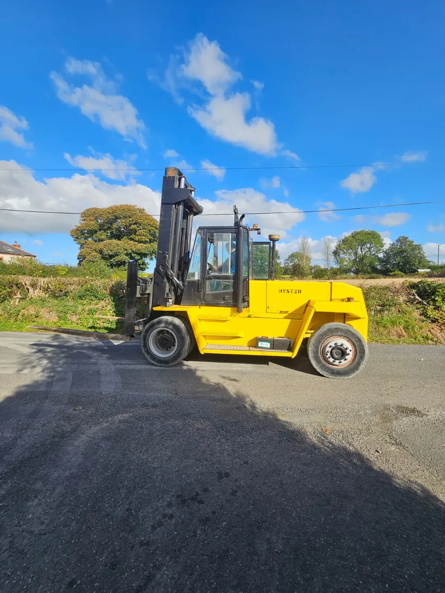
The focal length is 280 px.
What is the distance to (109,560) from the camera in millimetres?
1695

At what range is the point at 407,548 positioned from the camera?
180cm

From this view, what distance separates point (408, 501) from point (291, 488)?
88 cm

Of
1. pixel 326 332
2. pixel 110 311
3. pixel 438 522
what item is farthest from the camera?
pixel 110 311

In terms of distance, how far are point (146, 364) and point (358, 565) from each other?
4.78m

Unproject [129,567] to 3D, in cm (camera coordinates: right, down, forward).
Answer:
(-54, 157, 165)

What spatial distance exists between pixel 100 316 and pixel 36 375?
5879 mm

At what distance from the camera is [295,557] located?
5.68 ft

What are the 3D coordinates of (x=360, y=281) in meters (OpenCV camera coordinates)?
(6.45, -0.73, 13.27)

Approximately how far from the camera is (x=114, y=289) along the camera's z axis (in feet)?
37.9

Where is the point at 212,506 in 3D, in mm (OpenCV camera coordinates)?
(-77, 1558, 2110)

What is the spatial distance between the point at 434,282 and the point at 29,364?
11529 mm

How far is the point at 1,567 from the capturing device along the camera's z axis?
64.8 inches

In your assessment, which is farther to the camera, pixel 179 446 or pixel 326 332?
pixel 326 332

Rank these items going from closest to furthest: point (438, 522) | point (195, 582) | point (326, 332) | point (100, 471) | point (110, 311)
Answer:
point (195, 582) → point (438, 522) → point (100, 471) → point (326, 332) → point (110, 311)

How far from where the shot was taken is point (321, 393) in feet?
14.3

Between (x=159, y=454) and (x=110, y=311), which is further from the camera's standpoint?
(x=110, y=311)

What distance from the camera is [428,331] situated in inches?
346

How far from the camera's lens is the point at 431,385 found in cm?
477

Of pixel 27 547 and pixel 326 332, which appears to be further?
pixel 326 332

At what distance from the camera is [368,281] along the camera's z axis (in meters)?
11.1

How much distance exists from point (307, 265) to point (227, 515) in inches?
1239

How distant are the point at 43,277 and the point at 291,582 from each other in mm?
13553
